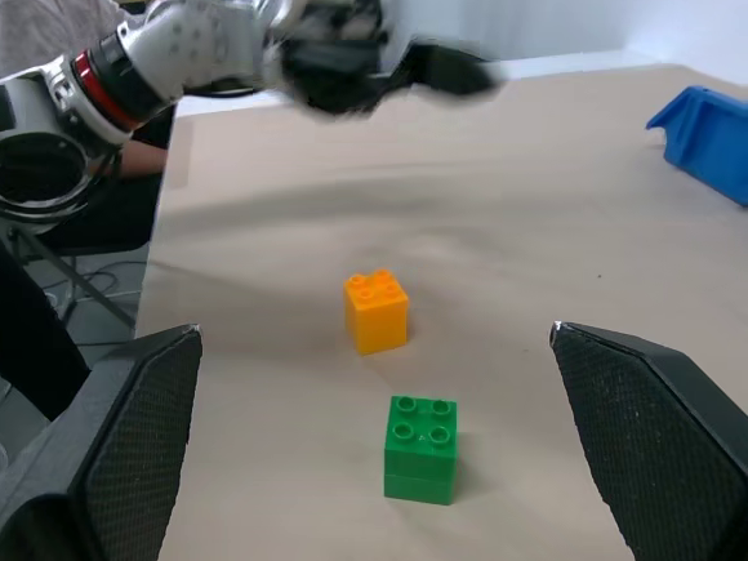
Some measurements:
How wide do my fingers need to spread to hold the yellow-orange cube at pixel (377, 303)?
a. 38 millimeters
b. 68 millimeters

a.

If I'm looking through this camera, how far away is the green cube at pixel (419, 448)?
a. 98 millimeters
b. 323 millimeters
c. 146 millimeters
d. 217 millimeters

d.

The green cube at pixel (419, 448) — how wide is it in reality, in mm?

30 millimeters

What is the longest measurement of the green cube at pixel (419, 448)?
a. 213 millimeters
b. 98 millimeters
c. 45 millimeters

c.

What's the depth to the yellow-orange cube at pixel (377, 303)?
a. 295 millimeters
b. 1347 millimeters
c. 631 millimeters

a.

